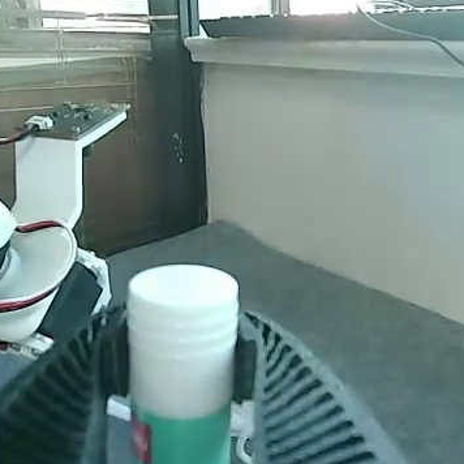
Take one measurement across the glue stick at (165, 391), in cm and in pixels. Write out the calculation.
Real size: about 2.0 cm
Edge pixels: (130, 391), (231, 391)
Size in pixels = 231 - 130 = 101 px
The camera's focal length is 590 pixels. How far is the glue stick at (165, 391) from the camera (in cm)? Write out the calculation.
Depth = focal length * real size / size in pixels = 590 * 2.0 / 101 = 11.7 cm
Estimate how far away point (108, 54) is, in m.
0.76
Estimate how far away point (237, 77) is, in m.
0.76
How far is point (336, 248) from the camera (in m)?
0.72
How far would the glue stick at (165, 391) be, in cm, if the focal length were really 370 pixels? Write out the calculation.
Depth = focal length * real size / size in pixels = 370 * 2.0 / 101 = 7.3 cm
